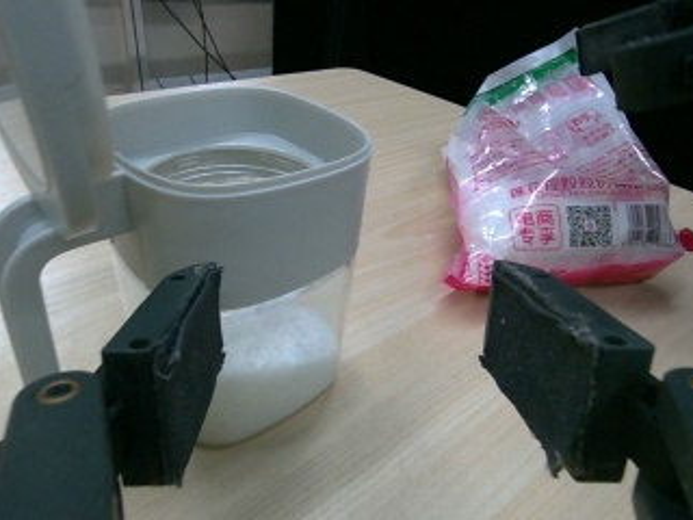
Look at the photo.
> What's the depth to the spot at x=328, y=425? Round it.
0.18 metres
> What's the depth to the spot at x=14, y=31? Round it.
0.06 metres
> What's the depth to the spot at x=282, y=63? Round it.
1.46 metres
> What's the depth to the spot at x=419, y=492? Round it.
0.16 metres
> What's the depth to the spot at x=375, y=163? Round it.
0.39 metres
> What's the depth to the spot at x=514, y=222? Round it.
0.25 metres
